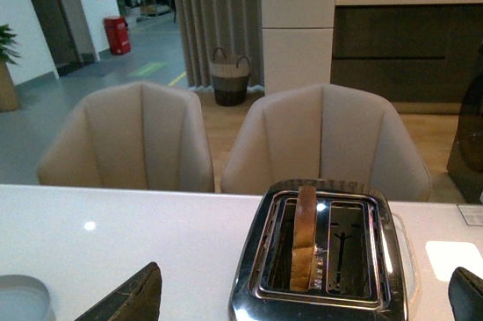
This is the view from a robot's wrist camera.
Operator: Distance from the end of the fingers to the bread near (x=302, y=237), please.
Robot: Around 21.6 cm to the bread near (x=302, y=237).
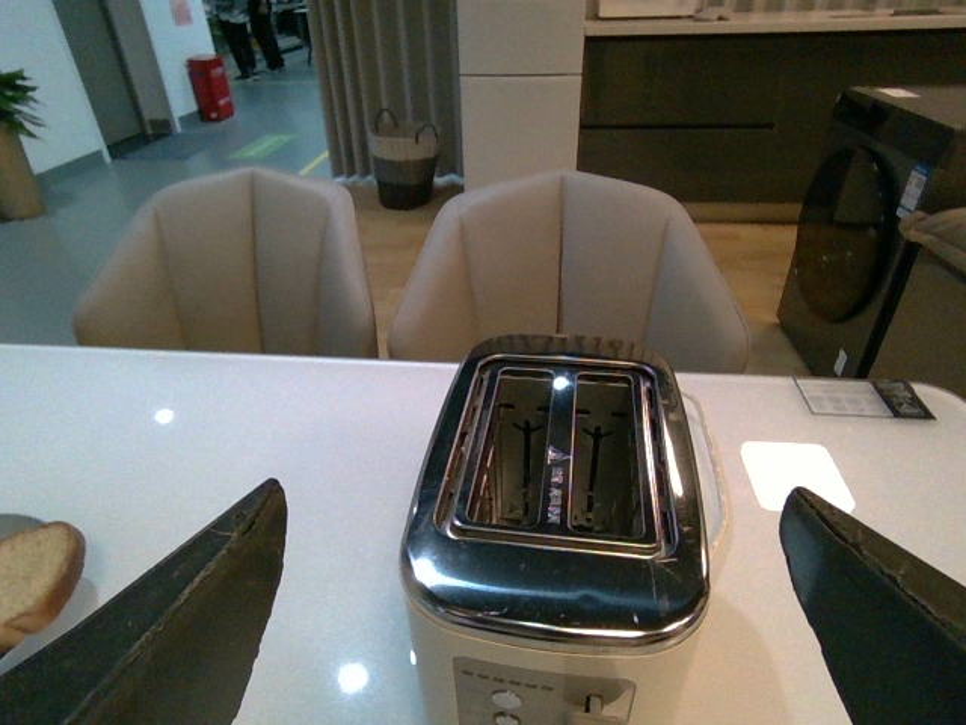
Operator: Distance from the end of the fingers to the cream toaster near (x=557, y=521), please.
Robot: Around 21.2 cm to the cream toaster near (x=557, y=521).
